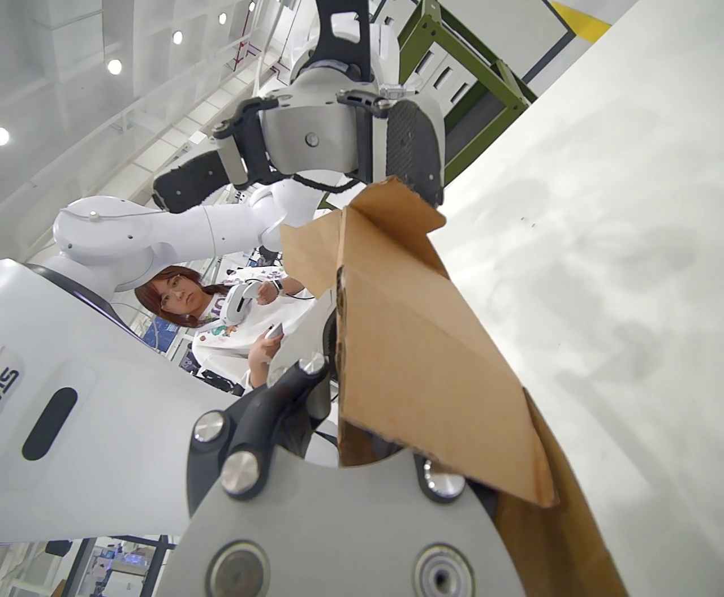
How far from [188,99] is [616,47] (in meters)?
7.138

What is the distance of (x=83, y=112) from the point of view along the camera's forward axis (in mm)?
3562

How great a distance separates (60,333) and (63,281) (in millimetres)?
84

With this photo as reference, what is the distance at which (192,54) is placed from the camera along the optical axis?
4782 mm

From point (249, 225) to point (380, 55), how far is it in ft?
1.113

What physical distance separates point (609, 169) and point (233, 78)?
24.851ft

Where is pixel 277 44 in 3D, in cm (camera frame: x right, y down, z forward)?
(-162.0, -498.3, 539.8)

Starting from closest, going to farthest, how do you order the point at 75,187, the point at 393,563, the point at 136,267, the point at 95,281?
the point at 393,563 → the point at 95,281 → the point at 136,267 → the point at 75,187

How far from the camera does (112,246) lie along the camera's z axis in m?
0.364

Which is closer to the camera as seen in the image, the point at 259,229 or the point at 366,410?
the point at 366,410

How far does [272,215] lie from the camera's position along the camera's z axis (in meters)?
0.483

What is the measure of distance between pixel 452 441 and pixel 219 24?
759.0cm

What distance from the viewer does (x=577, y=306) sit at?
242mm

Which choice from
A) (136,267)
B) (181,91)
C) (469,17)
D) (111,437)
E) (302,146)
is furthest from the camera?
(181,91)

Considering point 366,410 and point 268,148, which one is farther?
point 268,148

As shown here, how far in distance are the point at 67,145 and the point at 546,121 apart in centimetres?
574.3

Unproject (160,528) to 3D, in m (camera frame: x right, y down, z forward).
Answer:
(-0.263, 0.335, 0.328)

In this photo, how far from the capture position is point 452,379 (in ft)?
0.248

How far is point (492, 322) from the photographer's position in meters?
0.320

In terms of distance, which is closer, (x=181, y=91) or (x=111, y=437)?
(x=111, y=437)

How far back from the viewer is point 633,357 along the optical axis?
18.9cm

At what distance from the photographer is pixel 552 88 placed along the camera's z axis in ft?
1.171

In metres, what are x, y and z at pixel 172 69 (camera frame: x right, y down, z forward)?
(-3.287, -3.841, 4.566)
